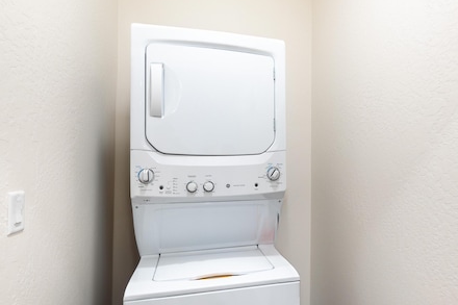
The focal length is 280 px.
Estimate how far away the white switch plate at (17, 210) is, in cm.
73.7
